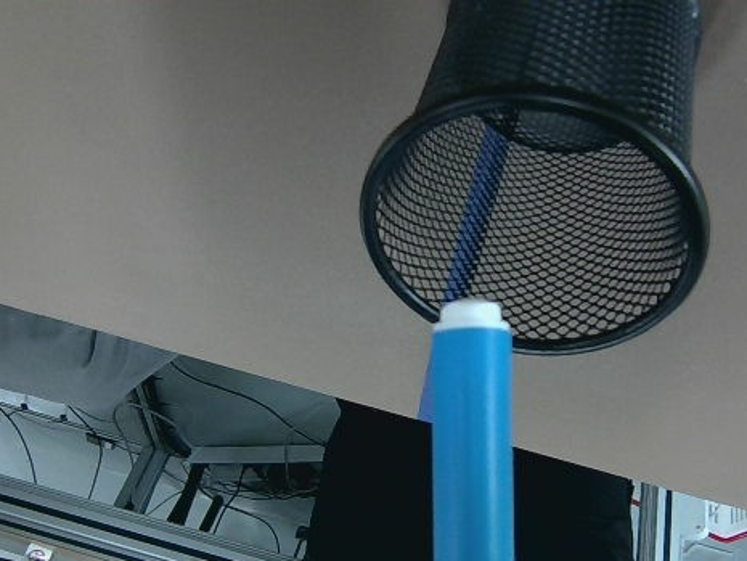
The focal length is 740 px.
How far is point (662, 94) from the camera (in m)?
0.185
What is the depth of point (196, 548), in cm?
102.2
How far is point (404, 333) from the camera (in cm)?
40.2
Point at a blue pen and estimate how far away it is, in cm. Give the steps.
Pixel: (474, 545)
Edges: (434, 535), (513, 534)
Size in the image = √((513 - 434)² + (535 - 534)²) = 79 px
Real size ≈ 1.3 cm
Depth = focal length · real size / size in the image = 740 · 1.3 / 79 = 12.2 cm
